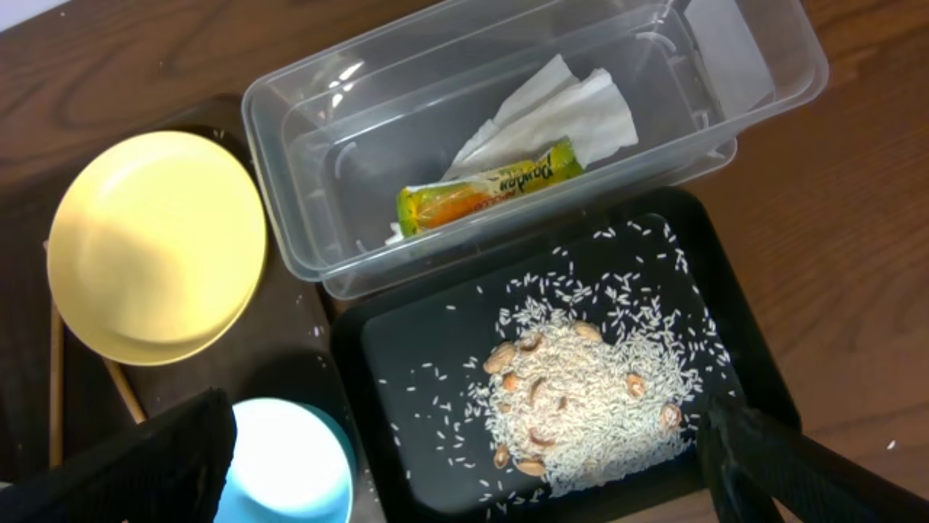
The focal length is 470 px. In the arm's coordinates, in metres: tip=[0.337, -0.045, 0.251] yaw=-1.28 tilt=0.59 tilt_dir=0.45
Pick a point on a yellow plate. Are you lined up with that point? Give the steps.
Yellow plate: pixel (157, 247)
Spot straight below the gripper: (499, 361)
Gap right in the picture ≈ -0.280 m
Gap up in the picture ≈ 0.089 m
Picture right, in the arm's axes = (cos(yaw), sin(yaw)) = (cos(-1.28), sin(-1.28)) = (0.287, -0.958)
Picture up, in the arm's axes = (-sin(yaw), cos(yaw)) = (0.958, 0.287)
Move = gap right · picture right + gap up · picture up = -0.280 · (0.287, -0.958) + 0.089 · (0.958, 0.287) = (0.005, 0.294) m
New position = tip + move = (0.337, -0.045) + (0.005, 0.294) = (0.342, 0.249) m
Length of the move = √(0.005² + 0.294²) = 0.294 m
Lined up (within 0.02 m)? 0.294 ≥ 0.02, so no
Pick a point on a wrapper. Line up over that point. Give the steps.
Wrapper: pixel (494, 191)
Spot straight below the gripper: (499, 361)
Gap right in the picture ≈ -0.001 m
Gap up in the picture ≈ 0.117 m
Picture right, in the arm's axes = (cos(yaw), sin(yaw)) = (cos(-1.28), sin(-1.28)) = (0.287, -0.958)
Picture up, in the arm's axes = (-sin(yaw), cos(yaw)) = (0.958, 0.287)
Move = gap right · picture right + gap up · picture up = -0.001 · (0.287, -0.958) + 0.117 · (0.958, 0.287) = (0.112, 0.035) m
New position = tip + move = (0.337, -0.045) + (0.112, 0.035) = (0.449, -0.010) m
Length of the move = √(0.112² + 0.035²) = 0.117 m
Lined up before the move (within 0.02 m)? 0.117 ≥ 0.02, so no
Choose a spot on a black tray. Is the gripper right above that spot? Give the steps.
Black tray: pixel (423, 349)
Spot straight below the gripper: (499, 361)
Gap right in the picture ≈ -0.057 m
Gap up in the picture ≈ 0.009 m
Picture right, in the arm's axes = (cos(yaw), sin(yaw)) = (cos(-1.28), sin(-1.28)) = (0.287, -0.958)
Picture up, in the arm's axes = (-sin(yaw), cos(yaw)) = (0.958, 0.287)
Move = gap right · picture right + gap up · picture up = -0.057 · (0.287, -0.958) + 0.009 · (0.958, 0.287) = (-0.008, 0.057) m
New position = tip + move = (0.337, -0.045) + (-0.008, 0.057) = (0.329, 0.012) m
Length of the move = √((-0.008)² + 0.057²) = 0.058 m
Lined up (within 0.02 m)? 0.058 ≥ 0.02, so no
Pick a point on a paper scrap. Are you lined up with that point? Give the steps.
Paper scrap: pixel (559, 108)
Spot straight below the gripper: (499, 361)
Gap right in the picture ≈ 0.045 m
Gap up in the picture ≈ 0.178 m
Picture right, in the arm's axes = (cos(yaw), sin(yaw)) = (cos(-1.28), sin(-1.28)) = (0.287, -0.958)
Picture up, in the arm's axes = (-sin(yaw), cos(yaw)) = (0.958, 0.287)
Move = gap right · picture right + gap up · picture up = 0.045 · (0.287, -0.958) + 0.178 · (0.958, 0.287) = (0.183, 0.008) m
New position = tip + move = (0.337, -0.045) + (0.183, 0.008) = (0.520, -0.037) m
Length of the move = √(0.183² + 0.008²) = 0.183 m
Lined up (within 0.02 m)? 0.183 ≥ 0.02, so no
